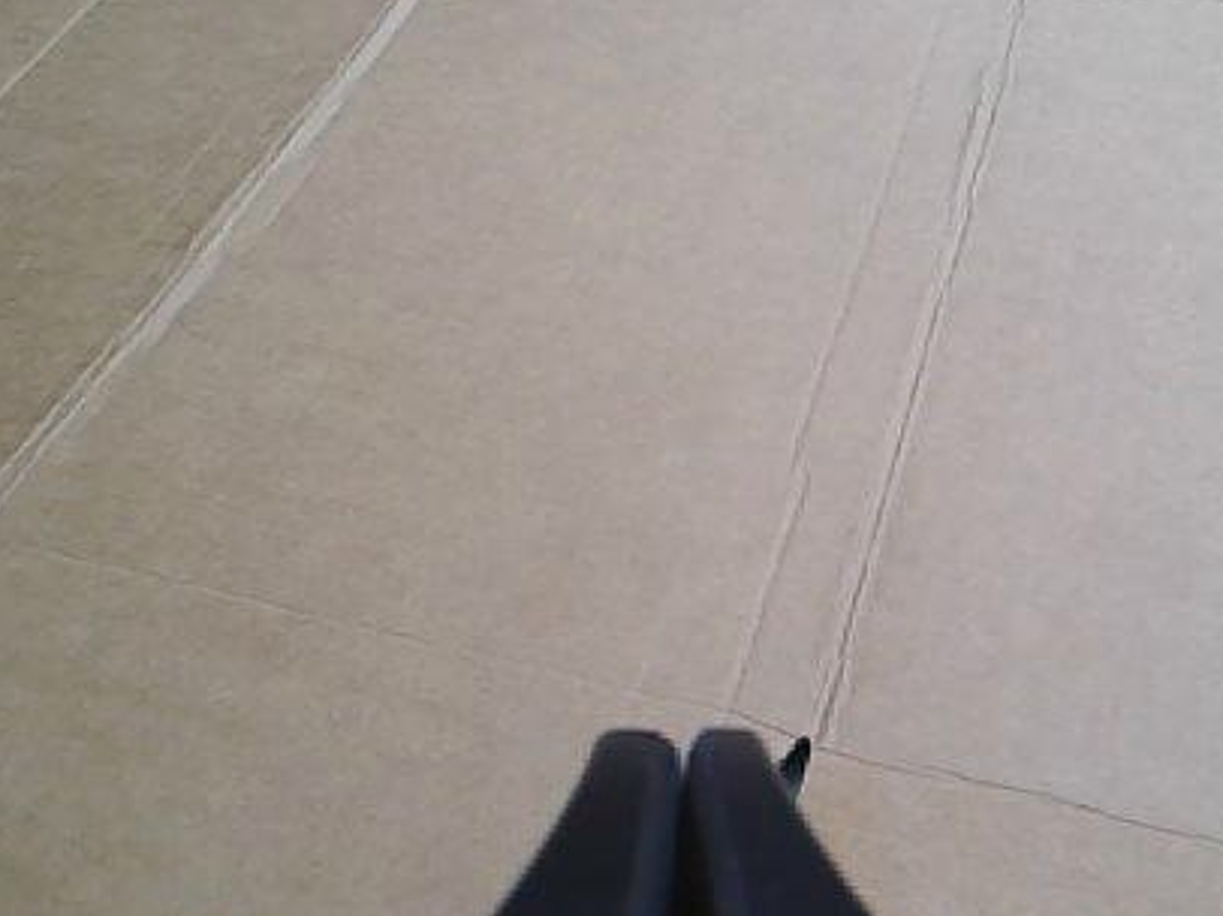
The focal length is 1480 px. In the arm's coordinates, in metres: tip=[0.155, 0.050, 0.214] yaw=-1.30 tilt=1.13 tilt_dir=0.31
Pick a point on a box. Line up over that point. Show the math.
Box: pixel (519, 335)
Spot straight below the gripper: below the picture
Gap right in the picture ≈ -0.046 m
Gap up in the picture ≈ 0.202 m
Picture right, in the arm's axes = (cos(yaw), sin(yaw)) = (cos(-1.30), sin(-1.30)) = (0.267, -0.964)
Picture up, in the arm's axes = (-sin(yaw), cos(yaw)) = (0.964, 0.267)
Move = gap right · picture right + gap up · picture up = -0.046 · (0.267, -0.964) + 0.202 · (0.964, 0.267) = (0.182, 0.098) m
New position = tip + move = (0.155, 0.050) + (0.182, 0.098) = (0.337, 0.148) m
Distance to move = √(0.182² + 0.098²) = 0.207 m
Already lined up (within 0.02 m)? 0.207 ≥ 0.02, so no
